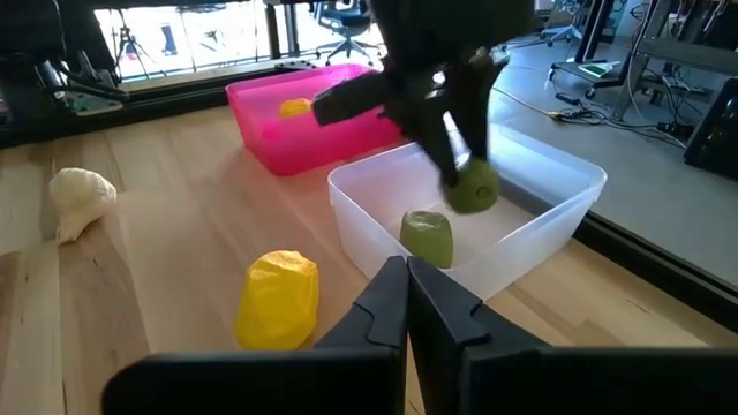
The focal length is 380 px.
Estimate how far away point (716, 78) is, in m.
2.35
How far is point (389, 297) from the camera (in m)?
0.08
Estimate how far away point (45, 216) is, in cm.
33.2
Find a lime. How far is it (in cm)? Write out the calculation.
Location: (473, 188)
Endpoints: (453, 209), (493, 169)
Apparent size = √((493 − 453)² + (209 − 169)²) = 57 px
Actual size ≈ 4.4 cm
Distance = focal length × actual size ÷ apparent size = 380 × 4.4 ÷ 57 = 29.3 cm
